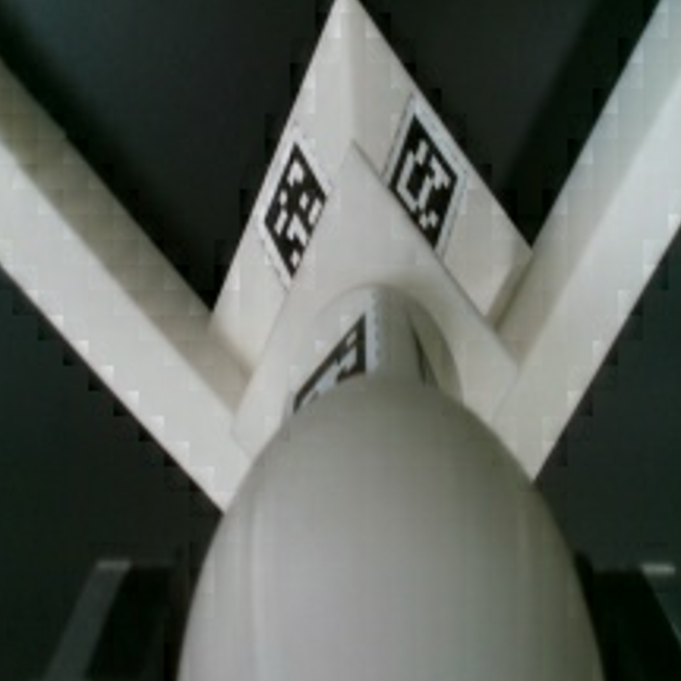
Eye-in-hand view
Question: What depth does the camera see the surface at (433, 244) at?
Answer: Approximately 16.4 cm.

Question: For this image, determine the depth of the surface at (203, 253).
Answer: Approximately 19.2 cm.

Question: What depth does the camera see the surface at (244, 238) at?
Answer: Approximately 18.2 cm.

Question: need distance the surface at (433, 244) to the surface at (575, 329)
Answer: Approximately 4.8 cm.

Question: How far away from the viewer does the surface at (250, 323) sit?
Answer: Approximately 18.2 cm.

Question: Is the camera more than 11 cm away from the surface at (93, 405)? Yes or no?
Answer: Yes.

